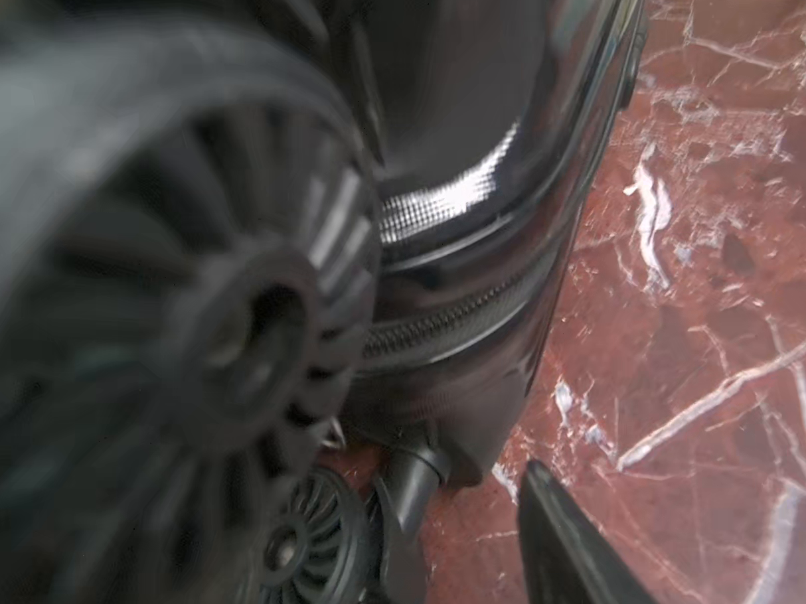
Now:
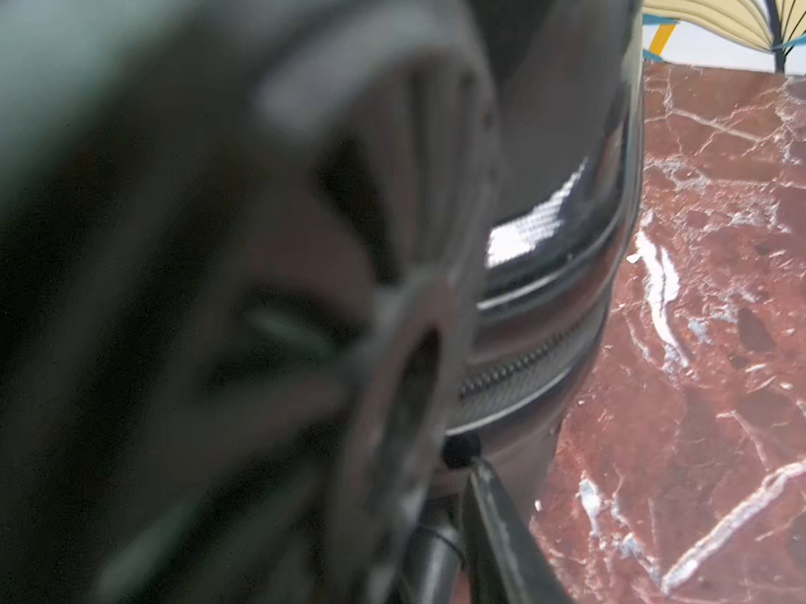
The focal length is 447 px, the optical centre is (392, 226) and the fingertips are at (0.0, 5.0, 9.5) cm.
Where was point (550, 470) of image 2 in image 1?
[530, 375]
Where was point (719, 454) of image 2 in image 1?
[685, 361]
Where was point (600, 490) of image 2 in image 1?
[573, 391]
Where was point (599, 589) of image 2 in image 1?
[563, 467]
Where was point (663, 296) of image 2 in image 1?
[653, 225]
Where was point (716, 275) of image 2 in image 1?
[708, 204]
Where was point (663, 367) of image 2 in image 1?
[644, 288]
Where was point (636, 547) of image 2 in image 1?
[599, 436]
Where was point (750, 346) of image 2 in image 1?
[731, 268]
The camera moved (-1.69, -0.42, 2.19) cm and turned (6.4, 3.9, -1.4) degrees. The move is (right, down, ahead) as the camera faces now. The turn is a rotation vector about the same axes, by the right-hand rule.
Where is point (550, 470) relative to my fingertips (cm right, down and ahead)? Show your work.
Same point in image 1: (530, 375)
Lens distortion: small
Without the rotation = (530, 375) rotated by (-6.4, -3.9, 1.4) degrees = (498, 433)
Parallax in x = 498 - 550 = -52 px
Pixels from centre = 498 - 392 = 106 px
Depth = (focal length * move right - pixels from centre * move ahead) / parallax = (447 * (-1.69) - 106 * 2.19) / (-52) = (-755.43 - 232.14) / (-52) = -987.57 / (-52) = 19.0 cm
Right of the camera: about 6.7 cm
Down from the camera: about 9.7 cm
Offset = (right, down, depth) - fingertips = (6.7, 9.7, 19.0) - (0.0, 5.0, 9.5) = (6.7, 4.7, 9.5) cm
Between the fingers? no
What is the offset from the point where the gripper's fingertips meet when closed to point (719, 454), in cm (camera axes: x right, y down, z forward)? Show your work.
Same point in image 1: (685, 361)
Lens distortion: small
Without the rotation = (685, 361) rotated by (-6.4, -3.9, 1.4) degrees = (650, 418)
Parallax in x = 650 - 719 = -69 px
Pixels from centre = 650 - 392 = 258 px
Depth = (focal length * move right - pixels from centre * move ahead) / parallax = (447 * (-1.69) - 258 * 2.19) / (-69) = (-755.43 - 565.02) / (-69) = -1320.45 / (-69) = 19.1 cm
Right of the camera: about 14.0 cm
Down from the camera: about 9.2 cm
Offset = (right, down, depth) - fingertips = (14.0, 9.2, 19.1) - (0.0, 5.0, 9.5) = (14.0, 4.2, 9.6) cm
Between the fingers? no
